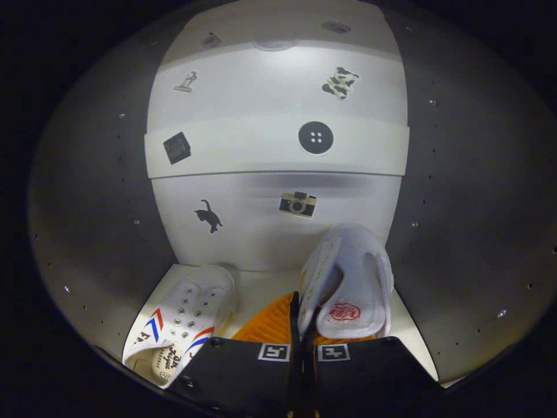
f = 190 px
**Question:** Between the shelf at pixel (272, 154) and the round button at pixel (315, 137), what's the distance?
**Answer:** about 5.2 cm

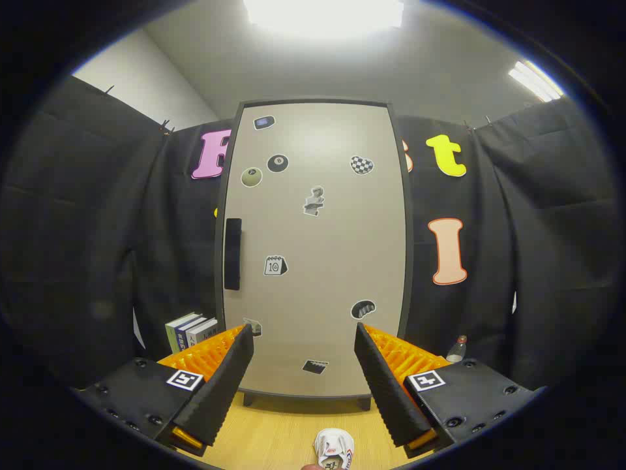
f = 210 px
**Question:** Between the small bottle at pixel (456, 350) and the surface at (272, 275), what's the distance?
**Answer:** about 70.4 cm

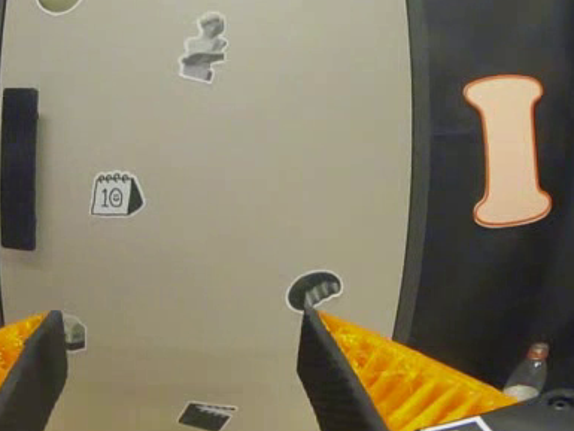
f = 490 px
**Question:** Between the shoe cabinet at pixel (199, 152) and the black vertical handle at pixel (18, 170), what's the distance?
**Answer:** about 14.3 cm

